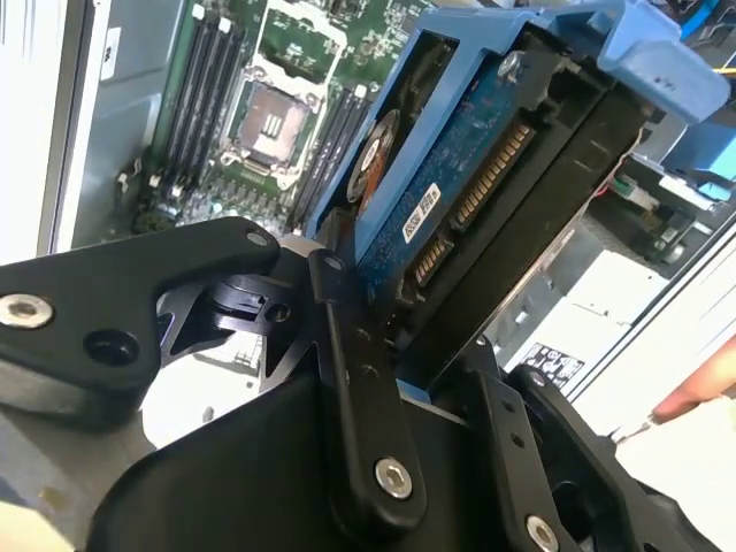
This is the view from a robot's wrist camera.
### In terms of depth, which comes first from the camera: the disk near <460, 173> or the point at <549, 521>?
Closer: the point at <549, 521>

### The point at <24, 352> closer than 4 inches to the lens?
yes

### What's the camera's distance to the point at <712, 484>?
Maybe 775 millimeters.

